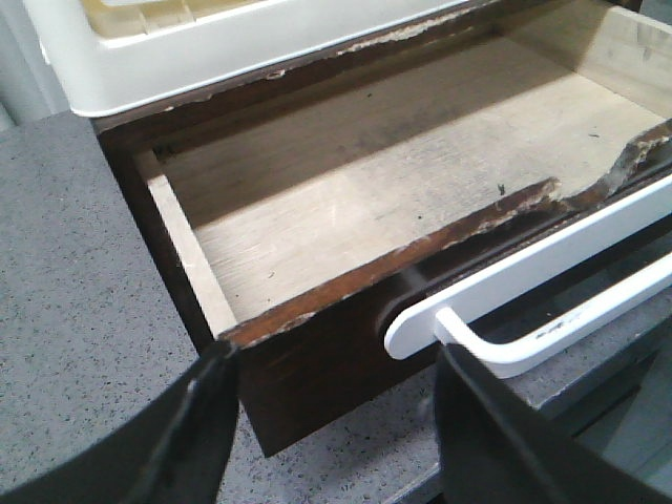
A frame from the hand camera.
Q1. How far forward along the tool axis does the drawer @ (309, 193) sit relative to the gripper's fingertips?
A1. ~20.7 cm

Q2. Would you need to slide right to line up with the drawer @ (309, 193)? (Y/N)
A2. N

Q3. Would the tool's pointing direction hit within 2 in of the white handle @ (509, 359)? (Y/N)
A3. N

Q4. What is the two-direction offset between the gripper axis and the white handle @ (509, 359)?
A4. 6.1 cm right / 3.3 cm down

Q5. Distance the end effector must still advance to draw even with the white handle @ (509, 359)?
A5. ~5.4 cm

